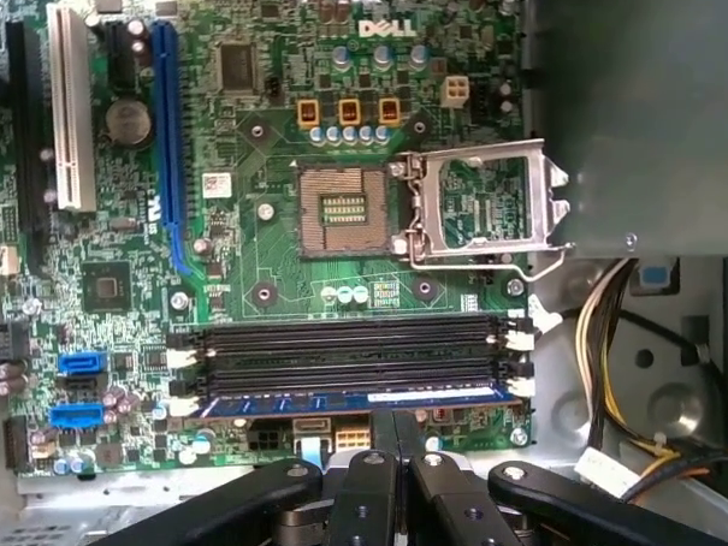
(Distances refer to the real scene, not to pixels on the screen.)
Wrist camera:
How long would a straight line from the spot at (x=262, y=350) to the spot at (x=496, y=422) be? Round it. 0.12 metres
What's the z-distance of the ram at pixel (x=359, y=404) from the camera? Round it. 0.20 metres
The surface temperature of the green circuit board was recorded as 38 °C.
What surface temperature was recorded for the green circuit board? The recorded surface temperature was 38 °C.
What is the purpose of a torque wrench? A torque wrench is used to tighten fasteners to a specified torque.
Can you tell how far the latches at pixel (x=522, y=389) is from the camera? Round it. 0.21 metres
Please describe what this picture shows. A black gripper is positioned near the memory slots of a green Dell motherboard, with an open metal socket frame and bundled cables to the right.
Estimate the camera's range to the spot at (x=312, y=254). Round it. 0.22 metres
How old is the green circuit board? The photo cannot show its age.
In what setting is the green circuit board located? Inside an open metal computer case.
